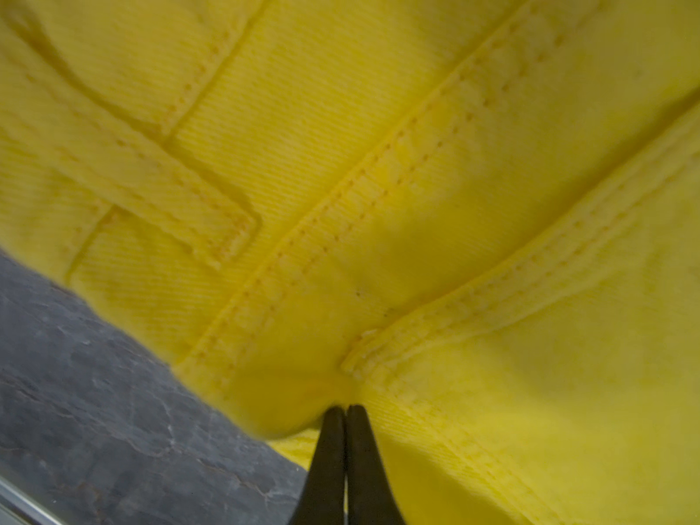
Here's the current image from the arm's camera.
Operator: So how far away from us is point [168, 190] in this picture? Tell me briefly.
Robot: Its depth is about 7.1 centimeters.
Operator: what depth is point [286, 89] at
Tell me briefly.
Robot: It's about 6.9 centimeters away.
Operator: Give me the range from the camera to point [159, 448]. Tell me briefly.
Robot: Roughly 14.2 centimeters from the viewpoint.
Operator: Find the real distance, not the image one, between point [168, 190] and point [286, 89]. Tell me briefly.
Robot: Roughly 3.7 centimeters in a straight line.
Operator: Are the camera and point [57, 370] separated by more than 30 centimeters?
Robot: no
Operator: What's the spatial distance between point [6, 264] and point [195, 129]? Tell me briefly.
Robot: Straight line: 12.4 centimeters.
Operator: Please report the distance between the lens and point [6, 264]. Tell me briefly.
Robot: Roughly 11.9 centimeters.
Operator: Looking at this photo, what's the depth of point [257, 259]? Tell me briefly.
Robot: Its depth is about 8.1 centimeters.
